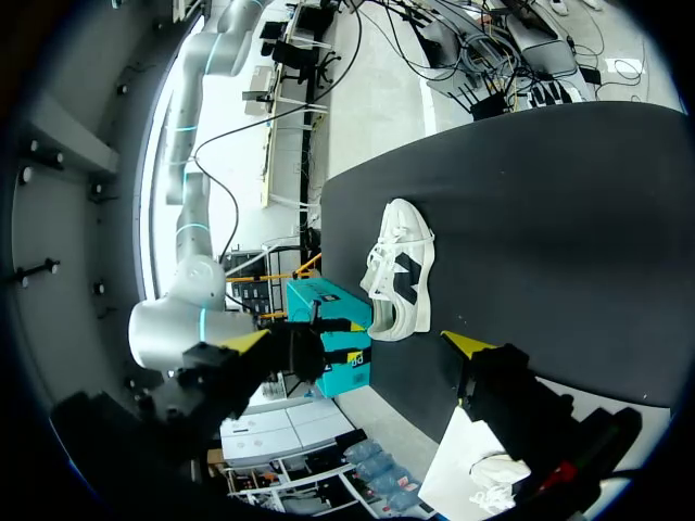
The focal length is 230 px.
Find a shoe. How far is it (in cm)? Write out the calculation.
Position in the image: (402, 257)
Edges: (393, 339), (401, 198)
Size in the image = sqrt((401 - 393)^2 + (339 - 198)^2) = 141 px
Physical size: about 27.8 cm
Depth = focal length * physical size / size in the image = 230 * 27.8 / 141 = 45.3 cm
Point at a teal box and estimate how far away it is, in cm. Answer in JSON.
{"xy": [339, 304], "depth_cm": 64.8}
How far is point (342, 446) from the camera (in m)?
2.071
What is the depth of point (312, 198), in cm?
324.5
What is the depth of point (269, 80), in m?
2.645
